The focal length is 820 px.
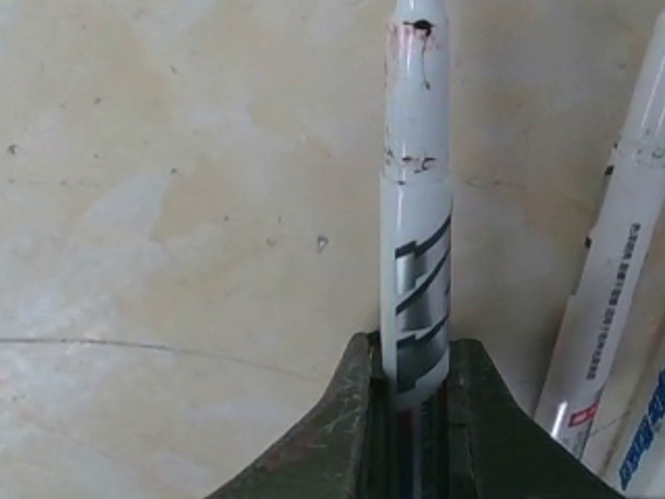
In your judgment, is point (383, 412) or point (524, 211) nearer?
point (383, 412)

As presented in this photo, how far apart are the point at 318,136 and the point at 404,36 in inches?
1.35

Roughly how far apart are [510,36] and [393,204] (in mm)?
33

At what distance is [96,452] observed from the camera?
0.178 meters

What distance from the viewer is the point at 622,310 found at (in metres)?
0.130

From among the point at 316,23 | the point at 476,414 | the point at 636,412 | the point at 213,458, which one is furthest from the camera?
the point at 213,458

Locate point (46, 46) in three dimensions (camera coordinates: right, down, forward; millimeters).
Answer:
(-45, -32, 135)

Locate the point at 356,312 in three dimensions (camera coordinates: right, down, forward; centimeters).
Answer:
(0.5, 1.1, 15.0)

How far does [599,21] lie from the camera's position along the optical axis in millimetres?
116

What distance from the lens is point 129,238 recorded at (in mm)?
150

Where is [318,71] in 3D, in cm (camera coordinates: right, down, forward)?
(-0.2, -2.8, 12.9)

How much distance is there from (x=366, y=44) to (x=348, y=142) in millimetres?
17

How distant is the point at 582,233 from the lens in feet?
0.439

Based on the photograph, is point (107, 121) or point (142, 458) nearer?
point (107, 121)

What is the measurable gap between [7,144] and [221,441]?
0.070 metres

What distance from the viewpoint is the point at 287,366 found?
0.521 ft

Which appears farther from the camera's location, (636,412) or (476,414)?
(636,412)

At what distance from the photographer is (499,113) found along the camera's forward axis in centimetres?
12.6

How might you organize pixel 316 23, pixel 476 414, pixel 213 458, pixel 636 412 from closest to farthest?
1. pixel 476 414
2. pixel 316 23
3. pixel 636 412
4. pixel 213 458

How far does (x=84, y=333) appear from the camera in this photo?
0.163 m

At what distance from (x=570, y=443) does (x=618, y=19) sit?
0.075 metres

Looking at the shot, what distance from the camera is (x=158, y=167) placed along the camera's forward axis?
142mm

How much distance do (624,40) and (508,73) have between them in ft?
0.060
